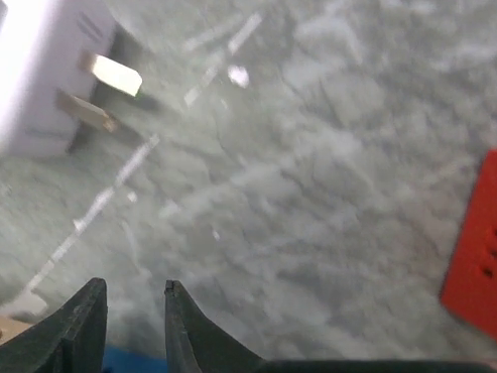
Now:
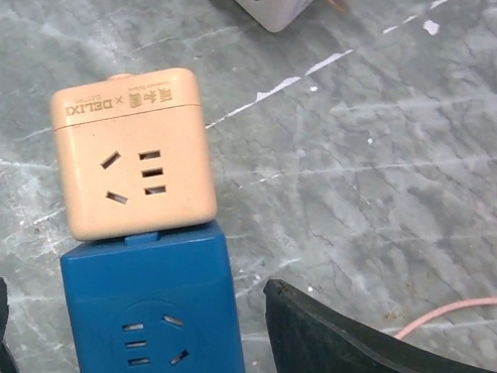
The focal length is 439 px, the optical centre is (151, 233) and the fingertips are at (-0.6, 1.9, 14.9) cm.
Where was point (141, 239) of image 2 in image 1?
out of view
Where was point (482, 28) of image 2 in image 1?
[299, 55]
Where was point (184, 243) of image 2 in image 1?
out of view
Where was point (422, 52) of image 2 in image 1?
[239, 110]
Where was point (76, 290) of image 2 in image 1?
out of view
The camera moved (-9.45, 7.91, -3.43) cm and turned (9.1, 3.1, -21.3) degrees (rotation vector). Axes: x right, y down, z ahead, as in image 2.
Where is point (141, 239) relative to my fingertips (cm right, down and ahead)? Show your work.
In image 1: out of view, so can't triangulate
Depth by eye ≈ 15.7 cm
Right of the camera = (x − centre x) × depth ÷ focal length = (141 − 151) × 15.7 ÷ 439 = -0.4 cm
Down from the camera = (y − centre y) × depth ÷ focal length = (239 − 233) × 15.7 ÷ 439 = 0.2 cm
From the fingertips = (right, down, depth) − fingertips = (-0.4, 0.2, 15.7) − (-0.6, 1.9, 14.9) = (0.2, -1.7, 0.8) cm
Between the fingers? no
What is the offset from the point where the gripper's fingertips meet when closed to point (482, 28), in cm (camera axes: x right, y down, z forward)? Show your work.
In image 1: (299, 55)
Lens distortion: small
With the camera's turn undone = (299, 55) rotated by (-9.1, -3.1, 21.3) degrees = (307, 190)
Shift in x = 307 − 482 = -175 px
Pixels from centre = 307 − 151 = 156 px
Depth = (focal length × move right − pixels from centre × move ahead) ÷ shift = (439 × (-9.45) − 156 × (-3.43)) ÷ (-175) = (-4148.55 − (-535.08)) ÷ (-175) = -3613.47 ÷ (-175) = 20.6 cm
Right of the camera ≈ 15.8 cm
Down from the camera ≈ -9.8 cm
From the fingertips = (right, down, depth) − fingertips = (15.8, -9.8, 20.6) − (-0.6, 1.9, 14.9) = (16.4, -11.7, 5.7) cm
Between the fingers? no
